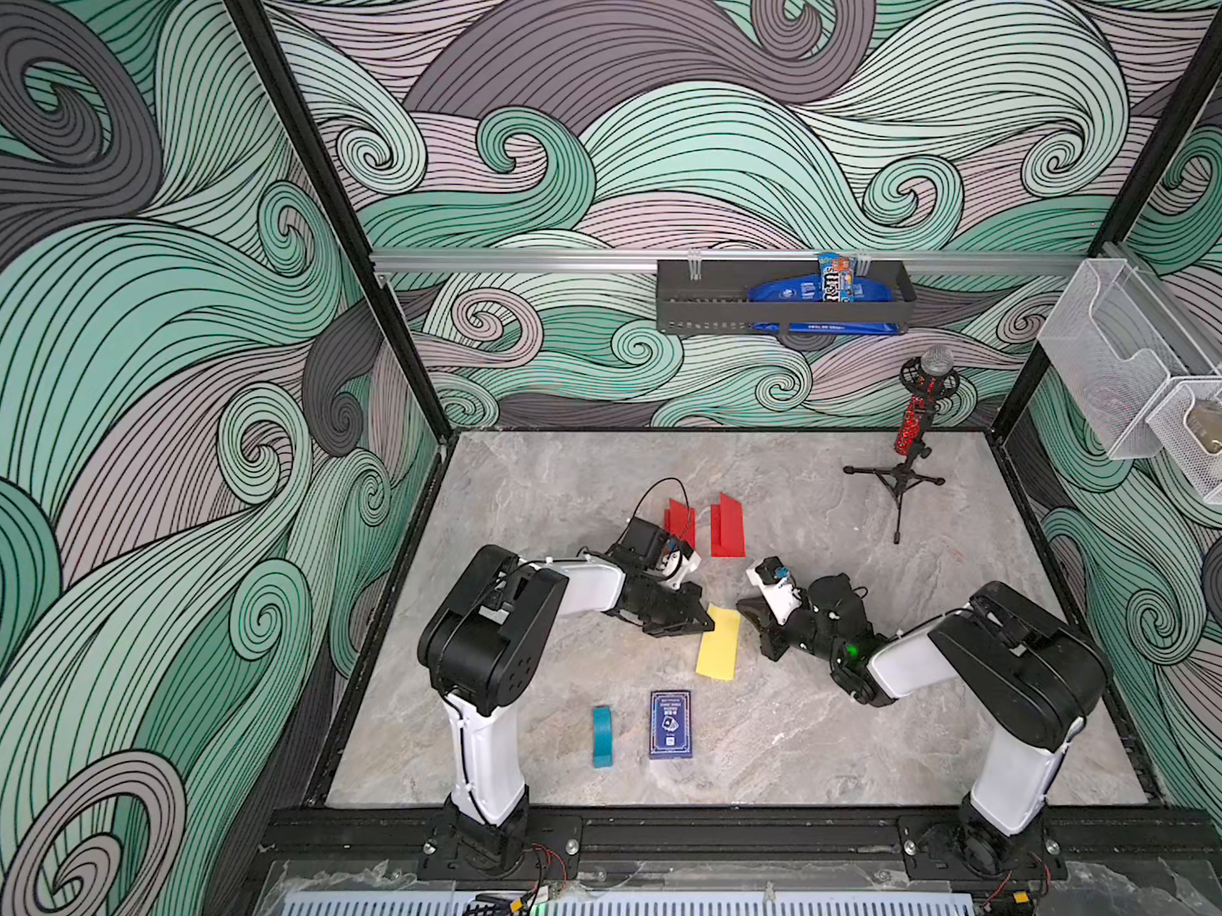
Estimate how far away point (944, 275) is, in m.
1.01
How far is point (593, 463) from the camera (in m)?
1.19
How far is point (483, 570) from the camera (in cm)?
55.2
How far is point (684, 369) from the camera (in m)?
1.17
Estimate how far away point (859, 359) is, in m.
1.16
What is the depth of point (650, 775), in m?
0.81
